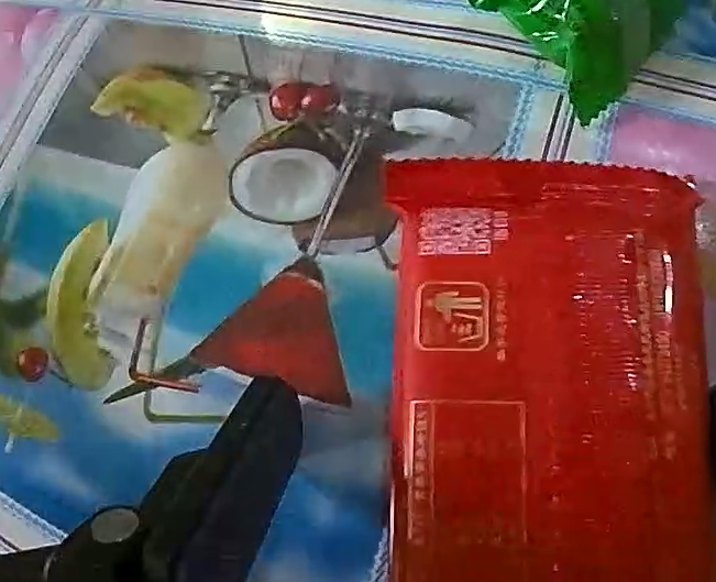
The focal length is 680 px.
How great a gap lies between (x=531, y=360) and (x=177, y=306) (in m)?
0.07

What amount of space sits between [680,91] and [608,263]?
5.8 cm

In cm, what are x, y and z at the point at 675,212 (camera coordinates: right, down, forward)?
(5.6, -1.3, 11.0)

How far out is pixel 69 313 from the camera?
0.14m

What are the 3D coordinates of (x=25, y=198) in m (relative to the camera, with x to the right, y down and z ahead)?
(-0.088, -0.021, 0.161)

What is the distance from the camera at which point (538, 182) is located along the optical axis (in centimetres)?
11.6

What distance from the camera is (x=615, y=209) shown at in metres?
0.11

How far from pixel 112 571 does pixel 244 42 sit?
0.437 feet

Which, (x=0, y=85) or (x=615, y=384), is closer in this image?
(x=615, y=384)

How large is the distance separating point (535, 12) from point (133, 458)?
12.7 centimetres

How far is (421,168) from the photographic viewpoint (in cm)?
12.4

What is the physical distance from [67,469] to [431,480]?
7.9 cm

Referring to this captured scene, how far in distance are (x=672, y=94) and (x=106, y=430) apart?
14.5 cm

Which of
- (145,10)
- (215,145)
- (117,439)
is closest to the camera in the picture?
(117,439)

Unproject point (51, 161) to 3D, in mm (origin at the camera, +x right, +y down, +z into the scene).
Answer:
(-82, -31, 164)

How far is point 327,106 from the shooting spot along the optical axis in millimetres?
152

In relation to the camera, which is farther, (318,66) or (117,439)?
(318,66)

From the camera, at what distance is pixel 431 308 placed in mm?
113

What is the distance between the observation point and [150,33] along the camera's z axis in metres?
0.17

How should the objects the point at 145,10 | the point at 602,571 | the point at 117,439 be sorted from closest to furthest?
the point at 602,571, the point at 117,439, the point at 145,10

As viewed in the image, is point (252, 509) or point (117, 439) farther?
point (117, 439)

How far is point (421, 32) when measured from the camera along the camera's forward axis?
0.511ft

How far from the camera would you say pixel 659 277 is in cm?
10.6
